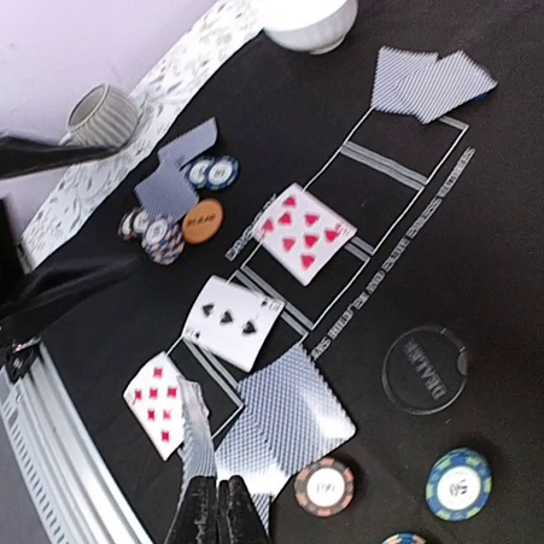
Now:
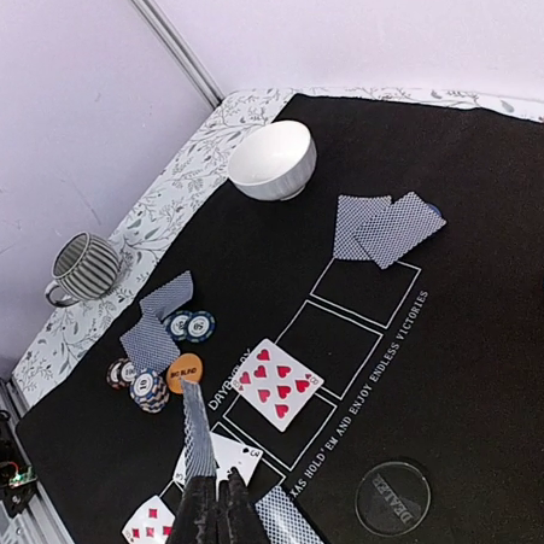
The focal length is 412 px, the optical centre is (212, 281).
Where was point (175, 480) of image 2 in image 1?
[184, 337]
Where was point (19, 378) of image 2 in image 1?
[29, 239]
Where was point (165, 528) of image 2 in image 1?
[170, 391]
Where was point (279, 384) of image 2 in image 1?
[305, 233]
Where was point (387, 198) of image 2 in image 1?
[433, 55]
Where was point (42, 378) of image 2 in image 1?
[52, 236]
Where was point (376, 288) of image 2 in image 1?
[418, 142]
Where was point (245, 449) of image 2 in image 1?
[263, 302]
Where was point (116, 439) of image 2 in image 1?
[124, 293]
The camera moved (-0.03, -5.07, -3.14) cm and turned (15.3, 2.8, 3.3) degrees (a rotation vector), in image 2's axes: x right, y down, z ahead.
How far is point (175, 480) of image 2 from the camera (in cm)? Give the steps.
Match in image 1: (184, 337)
Lens distortion: too large to triangulate
Estimated depth ≈ 38.0 cm
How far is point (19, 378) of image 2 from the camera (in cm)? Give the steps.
Match in image 1: (29, 239)
Lens distortion: too large to triangulate
Estimated depth ≈ 64.6 cm
